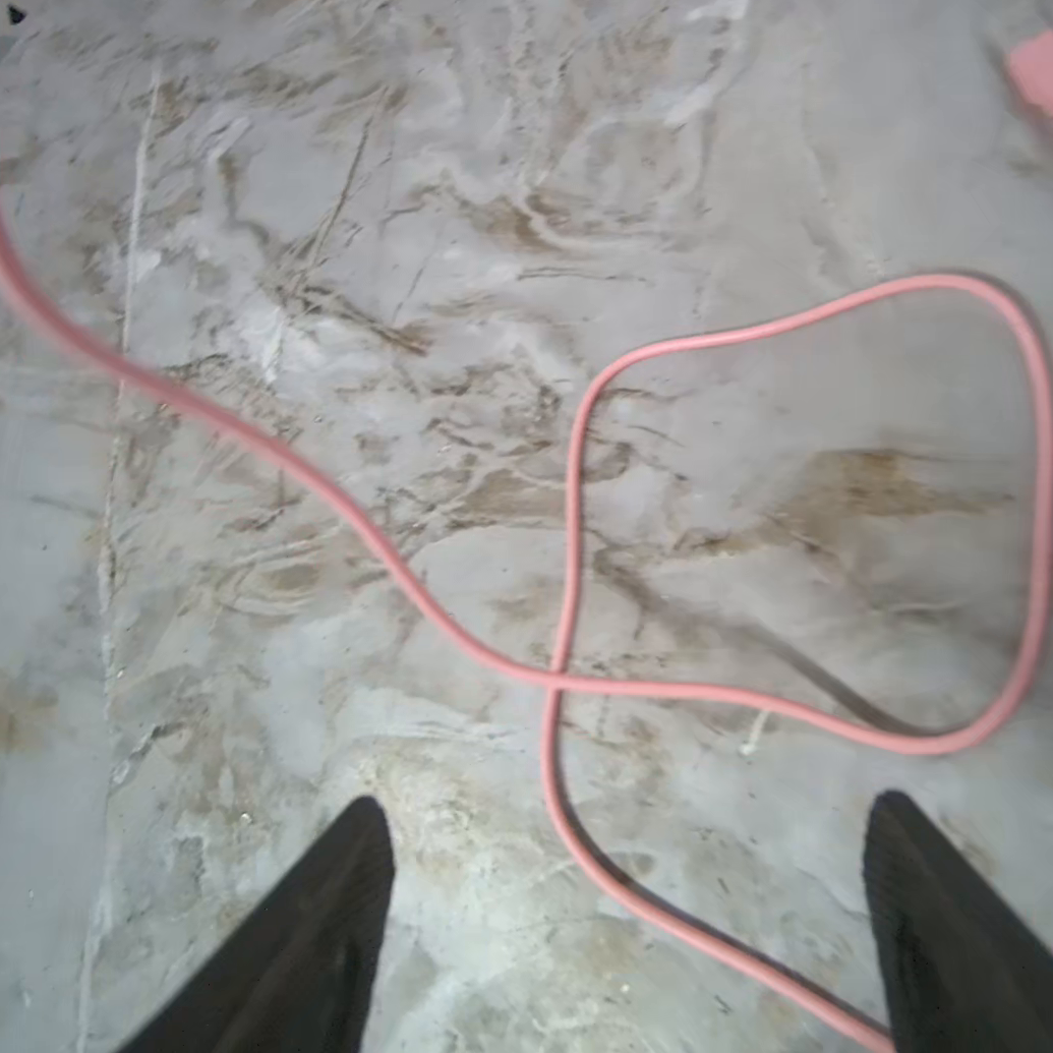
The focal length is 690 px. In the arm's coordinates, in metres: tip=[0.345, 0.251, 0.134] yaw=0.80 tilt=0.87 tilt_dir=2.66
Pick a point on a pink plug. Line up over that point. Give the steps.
Pink plug: pixel (1043, 70)
Going straight down, the gripper lands at: (752, 766)
Error right in the picture ≈ 0.109 m
Error up in the picture ≈ 0.195 m
Picture right, in the arm's axes = (cos(yaw), sin(yaw)) = (cos(0.80), sin(0.80)) = (0.697, 0.717)
Picture up, in the arm's axes = (-sin(yaw), cos(yaw)) = (-0.717, 0.697)
Move = error right × picture right + error up × picture up = 0.109 × (0.697, 0.717) + 0.195 × (-0.717, 0.697) = (-0.064, 0.214) m
New position = tip + move = (0.345, 0.251) + (-0.064, 0.214) = (0.281, 0.465) m
Length of the move = √((-0.064)² + 0.214²) = 0.223 m
Lined up before the move (within 0.02 m)? 0.223 ≥ 0.02, so no
